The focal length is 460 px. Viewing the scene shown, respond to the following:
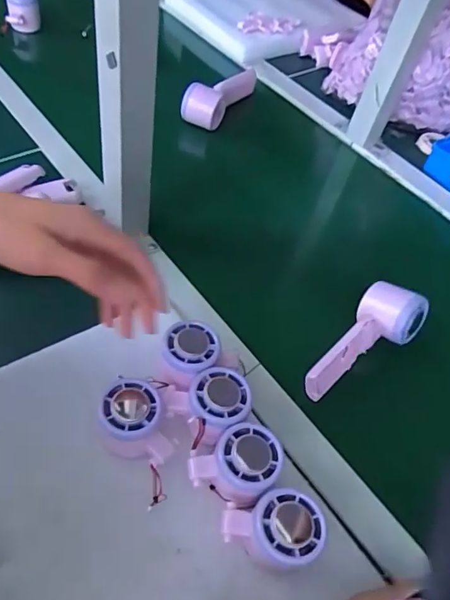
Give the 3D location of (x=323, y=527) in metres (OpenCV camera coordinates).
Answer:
(0.073, 0.172, 0.342)

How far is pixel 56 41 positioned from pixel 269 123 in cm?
44.2

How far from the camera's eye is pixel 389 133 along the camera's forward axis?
2.767 feet

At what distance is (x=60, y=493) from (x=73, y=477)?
0.02 metres

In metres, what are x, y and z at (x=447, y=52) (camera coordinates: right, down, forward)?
(0.307, -0.343, 0.713)

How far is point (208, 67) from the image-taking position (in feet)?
3.46

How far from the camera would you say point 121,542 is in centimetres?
35.6

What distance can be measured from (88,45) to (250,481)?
2.774 feet

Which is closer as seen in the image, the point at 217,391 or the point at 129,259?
the point at 129,259

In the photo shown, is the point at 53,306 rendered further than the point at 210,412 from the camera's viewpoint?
Yes

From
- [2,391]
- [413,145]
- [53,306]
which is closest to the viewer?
[2,391]

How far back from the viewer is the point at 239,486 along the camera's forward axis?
1.167 feet

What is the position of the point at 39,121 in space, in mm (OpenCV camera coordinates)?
(-291, -276, 712)

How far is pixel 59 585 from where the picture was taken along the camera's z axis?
0.33 m

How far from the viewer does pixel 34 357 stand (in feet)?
1.46

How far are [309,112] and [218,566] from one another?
0.78 m

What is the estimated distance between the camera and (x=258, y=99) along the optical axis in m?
0.93

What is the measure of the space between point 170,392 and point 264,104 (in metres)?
0.71

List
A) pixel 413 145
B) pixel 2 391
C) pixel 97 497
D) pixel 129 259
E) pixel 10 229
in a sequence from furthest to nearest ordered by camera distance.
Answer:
pixel 413 145
pixel 2 391
pixel 97 497
pixel 129 259
pixel 10 229

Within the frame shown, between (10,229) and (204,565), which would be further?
(204,565)

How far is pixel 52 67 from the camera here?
91.5 centimetres

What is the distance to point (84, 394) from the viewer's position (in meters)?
0.43

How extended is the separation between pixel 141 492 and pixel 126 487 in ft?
0.04
